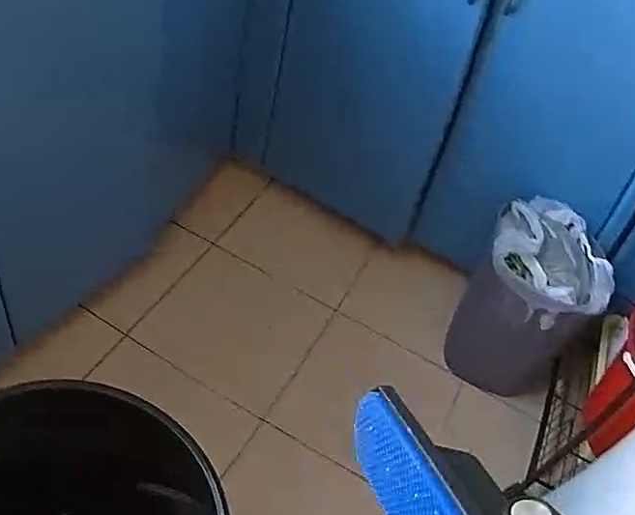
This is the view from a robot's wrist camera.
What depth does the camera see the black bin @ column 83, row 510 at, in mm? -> 501 millimetres.
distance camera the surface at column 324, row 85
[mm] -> 1186 millimetres.
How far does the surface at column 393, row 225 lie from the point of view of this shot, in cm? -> 131.7 centimetres.
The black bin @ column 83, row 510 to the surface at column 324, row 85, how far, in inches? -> 36.9 inches.
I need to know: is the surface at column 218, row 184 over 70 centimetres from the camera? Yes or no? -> Yes.
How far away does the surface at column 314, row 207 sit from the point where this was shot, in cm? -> 141.3 centimetres.
